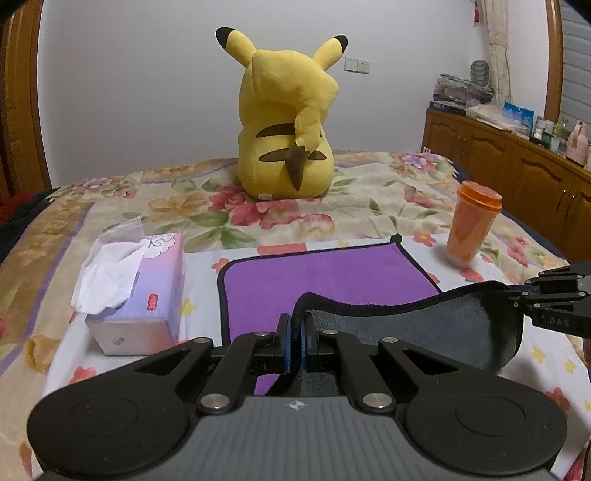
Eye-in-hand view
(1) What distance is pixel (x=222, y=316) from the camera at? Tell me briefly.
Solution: The camera depth at pixel (x=222, y=316) is 29.9 centimeters.
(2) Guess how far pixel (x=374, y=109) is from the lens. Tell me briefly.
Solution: Pixel (x=374, y=109) sits 155.8 centimeters from the camera.
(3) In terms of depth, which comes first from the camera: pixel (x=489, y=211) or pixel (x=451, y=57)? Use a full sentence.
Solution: From the camera's viewpoint, the closer of pixel (x=489, y=211) and pixel (x=451, y=57) is pixel (x=489, y=211).
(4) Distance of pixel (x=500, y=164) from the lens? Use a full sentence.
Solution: The estimated depth of pixel (x=500, y=164) from the camera is 114.4 centimeters.
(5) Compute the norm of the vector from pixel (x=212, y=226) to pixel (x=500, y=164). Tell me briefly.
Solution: The distance from pixel (x=212, y=226) to pixel (x=500, y=164) is 149.1 centimeters.
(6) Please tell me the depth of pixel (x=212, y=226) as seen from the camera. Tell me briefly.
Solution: In camera coordinates, pixel (x=212, y=226) has a depth of 50.3 centimeters.
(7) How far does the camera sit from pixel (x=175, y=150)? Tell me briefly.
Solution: Measured from the camera, pixel (x=175, y=150) is 138.1 centimeters away.
